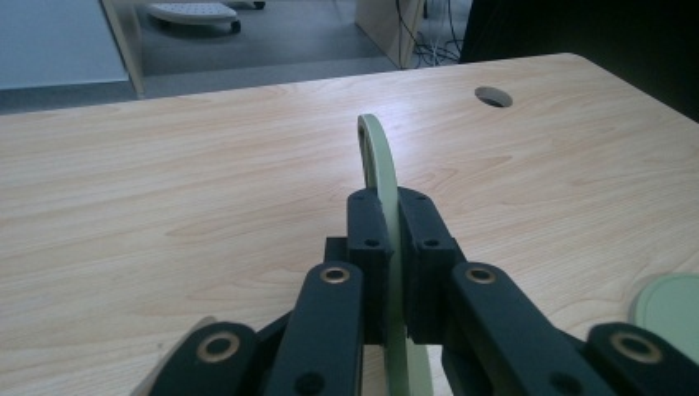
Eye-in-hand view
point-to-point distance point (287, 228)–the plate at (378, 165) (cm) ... 16.8
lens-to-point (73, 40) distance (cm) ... 114.6
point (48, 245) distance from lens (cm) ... 24.1
